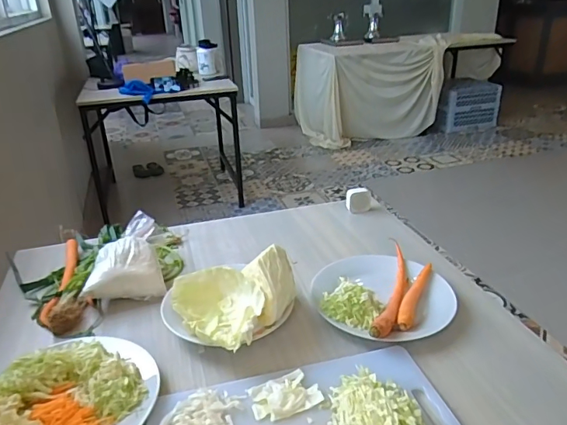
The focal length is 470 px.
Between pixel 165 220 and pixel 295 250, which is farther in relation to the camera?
pixel 165 220

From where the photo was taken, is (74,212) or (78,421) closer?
(78,421)

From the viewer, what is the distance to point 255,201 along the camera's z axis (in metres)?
2.892

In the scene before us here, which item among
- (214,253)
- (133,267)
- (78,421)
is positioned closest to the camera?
(78,421)

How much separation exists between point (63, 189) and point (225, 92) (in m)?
0.985

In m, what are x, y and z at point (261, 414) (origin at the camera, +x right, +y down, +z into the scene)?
(-0.026, 0.242, 0.558)

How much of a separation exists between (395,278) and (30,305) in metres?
0.621

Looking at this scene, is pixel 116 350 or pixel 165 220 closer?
pixel 116 350

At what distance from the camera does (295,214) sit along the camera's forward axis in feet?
3.605

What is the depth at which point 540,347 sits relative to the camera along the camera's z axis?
2.155ft

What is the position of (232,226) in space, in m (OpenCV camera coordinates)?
(-0.113, 0.030, 1.034)

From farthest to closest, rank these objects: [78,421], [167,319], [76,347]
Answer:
1. [167,319]
2. [76,347]
3. [78,421]

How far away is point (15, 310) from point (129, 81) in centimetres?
183.9

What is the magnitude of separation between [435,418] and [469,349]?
0.489ft

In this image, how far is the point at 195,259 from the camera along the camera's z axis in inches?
35.63

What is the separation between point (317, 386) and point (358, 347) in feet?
0.351

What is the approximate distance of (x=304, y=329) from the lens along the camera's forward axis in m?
0.698

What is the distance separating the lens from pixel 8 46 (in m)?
2.365

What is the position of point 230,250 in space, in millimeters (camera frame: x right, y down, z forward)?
(-106, 75, 932)

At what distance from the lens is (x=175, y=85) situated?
2.449 meters

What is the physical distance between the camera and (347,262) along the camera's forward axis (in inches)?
33.58

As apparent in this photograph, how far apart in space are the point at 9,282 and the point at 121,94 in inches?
71.20

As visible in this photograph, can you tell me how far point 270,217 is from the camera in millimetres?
1075
